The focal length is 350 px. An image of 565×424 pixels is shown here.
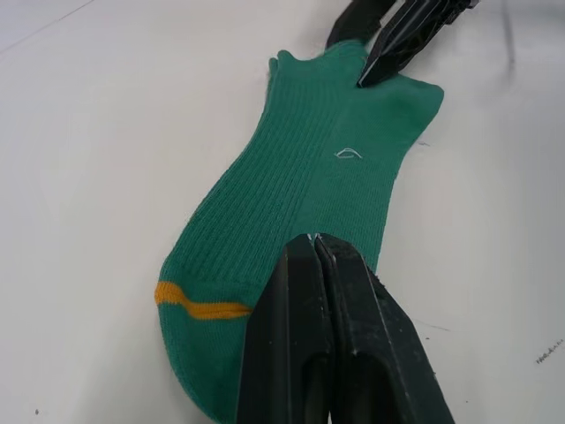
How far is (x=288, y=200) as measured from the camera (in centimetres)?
12.9

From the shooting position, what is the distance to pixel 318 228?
0.121m

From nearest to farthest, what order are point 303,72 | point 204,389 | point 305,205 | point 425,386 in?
point 425,386 → point 204,389 → point 305,205 → point 303,72

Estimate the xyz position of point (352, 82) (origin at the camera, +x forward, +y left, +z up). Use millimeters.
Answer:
(193, -39, 71)

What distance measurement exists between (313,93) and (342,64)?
0.127ft

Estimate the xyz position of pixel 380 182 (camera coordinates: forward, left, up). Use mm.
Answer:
(149, -42, 12)

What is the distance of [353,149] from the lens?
157mm

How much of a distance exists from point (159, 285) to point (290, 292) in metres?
0.051

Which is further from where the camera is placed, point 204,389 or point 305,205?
point 305,205

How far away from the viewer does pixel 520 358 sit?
128 mm

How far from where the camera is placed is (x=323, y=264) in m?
0.076

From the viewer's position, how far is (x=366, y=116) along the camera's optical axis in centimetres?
17.6

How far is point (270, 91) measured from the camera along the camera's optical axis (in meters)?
0.180

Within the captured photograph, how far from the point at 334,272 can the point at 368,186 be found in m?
0.081

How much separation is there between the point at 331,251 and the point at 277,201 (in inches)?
2.07

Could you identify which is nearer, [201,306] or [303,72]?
[201,306]

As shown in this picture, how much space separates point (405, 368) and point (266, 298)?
28mm

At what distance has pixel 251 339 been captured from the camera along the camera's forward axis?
0.207ft

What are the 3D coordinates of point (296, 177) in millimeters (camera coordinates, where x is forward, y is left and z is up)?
(138, -5, 13)

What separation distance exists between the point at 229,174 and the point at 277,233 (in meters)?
0.033

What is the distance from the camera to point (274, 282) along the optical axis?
2.83 inches

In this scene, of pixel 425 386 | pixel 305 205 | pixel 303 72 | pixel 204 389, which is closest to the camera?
pixel 425 386

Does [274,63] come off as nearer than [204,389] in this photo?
No
